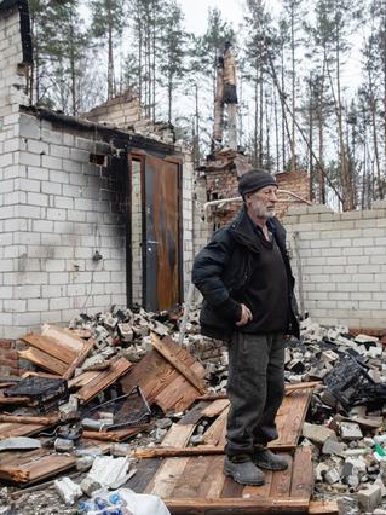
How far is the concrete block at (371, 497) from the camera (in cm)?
293.2
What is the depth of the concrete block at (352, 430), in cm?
391.0
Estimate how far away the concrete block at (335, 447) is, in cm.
363.7
